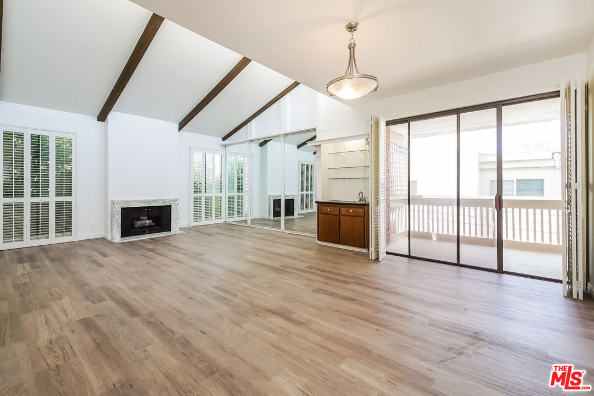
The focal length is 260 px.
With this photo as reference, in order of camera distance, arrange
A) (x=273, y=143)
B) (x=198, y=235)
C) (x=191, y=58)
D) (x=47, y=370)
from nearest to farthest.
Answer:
(x=47, y=370), (x=191, y=58), (x=198, y=235), (x=273, y=143)

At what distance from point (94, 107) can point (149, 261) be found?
3.96 m

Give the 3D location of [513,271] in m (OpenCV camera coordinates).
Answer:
(3.02, 1.02, 3.55)

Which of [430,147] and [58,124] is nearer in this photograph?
[430,147]

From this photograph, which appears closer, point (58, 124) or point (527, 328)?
point (527, 328)

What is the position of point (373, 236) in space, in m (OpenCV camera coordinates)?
(1.28, 0.64, 4.26)

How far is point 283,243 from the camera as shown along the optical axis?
5465mm

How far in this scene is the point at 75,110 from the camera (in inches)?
221

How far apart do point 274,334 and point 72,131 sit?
655cm

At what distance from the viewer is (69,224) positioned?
18.6 ft

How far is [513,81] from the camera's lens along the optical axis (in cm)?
345

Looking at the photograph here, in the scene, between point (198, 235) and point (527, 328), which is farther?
point (198, 235)

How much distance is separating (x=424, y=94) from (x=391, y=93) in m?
0.53

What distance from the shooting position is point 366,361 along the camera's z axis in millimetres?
1760

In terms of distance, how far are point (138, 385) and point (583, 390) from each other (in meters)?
2.65

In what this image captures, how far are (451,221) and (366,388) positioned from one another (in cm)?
352

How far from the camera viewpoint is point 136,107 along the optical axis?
19.7 feet

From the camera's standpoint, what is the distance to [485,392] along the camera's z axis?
148 centimetres

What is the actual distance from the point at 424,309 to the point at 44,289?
4318mm

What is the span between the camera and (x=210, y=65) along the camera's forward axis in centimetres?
529

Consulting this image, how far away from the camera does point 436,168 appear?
4117 mm

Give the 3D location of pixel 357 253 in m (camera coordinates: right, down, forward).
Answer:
(1.11, 1.02, 4.69)

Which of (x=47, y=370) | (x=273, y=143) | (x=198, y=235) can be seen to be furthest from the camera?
(x=273, y=143)
